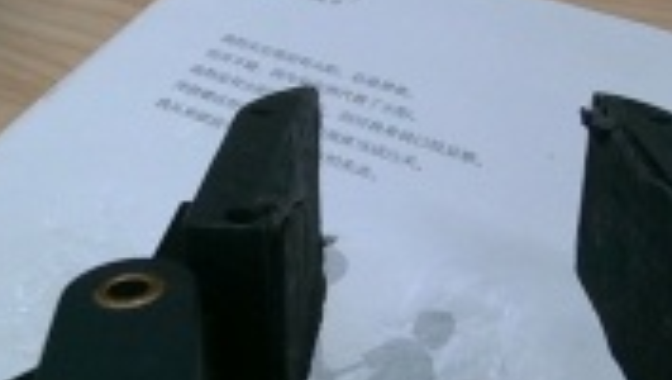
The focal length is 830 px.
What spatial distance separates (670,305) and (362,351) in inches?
2.58

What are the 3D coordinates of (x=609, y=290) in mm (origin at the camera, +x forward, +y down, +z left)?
(94, 12, -32)

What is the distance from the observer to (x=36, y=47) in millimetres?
260

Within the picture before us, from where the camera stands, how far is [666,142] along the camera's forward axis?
3.44 inches

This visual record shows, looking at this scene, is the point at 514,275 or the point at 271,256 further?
the point at 514,275

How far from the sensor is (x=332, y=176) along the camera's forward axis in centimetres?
16.2

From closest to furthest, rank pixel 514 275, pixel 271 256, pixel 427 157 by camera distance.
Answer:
pixel 271 256 < pixel 514 275 < pixel 427 157

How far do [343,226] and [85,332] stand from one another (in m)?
0.089

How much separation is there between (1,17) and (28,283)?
15.3 cm

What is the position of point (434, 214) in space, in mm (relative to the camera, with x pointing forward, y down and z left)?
(155, 4, -19)

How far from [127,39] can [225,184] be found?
12.6cm

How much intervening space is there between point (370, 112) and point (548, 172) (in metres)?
0.040

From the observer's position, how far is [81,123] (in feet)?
0.583

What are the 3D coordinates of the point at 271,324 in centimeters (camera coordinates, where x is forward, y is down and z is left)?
(7.7, 1.2, 0.6)

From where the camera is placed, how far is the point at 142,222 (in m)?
0.158

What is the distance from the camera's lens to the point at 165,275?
0.245 ft

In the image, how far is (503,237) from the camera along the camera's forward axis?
151 mm

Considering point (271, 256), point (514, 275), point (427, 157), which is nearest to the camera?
point (271, 256)

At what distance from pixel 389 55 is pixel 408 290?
0.066m

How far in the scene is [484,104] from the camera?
176 mm

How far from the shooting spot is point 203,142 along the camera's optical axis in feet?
0.565
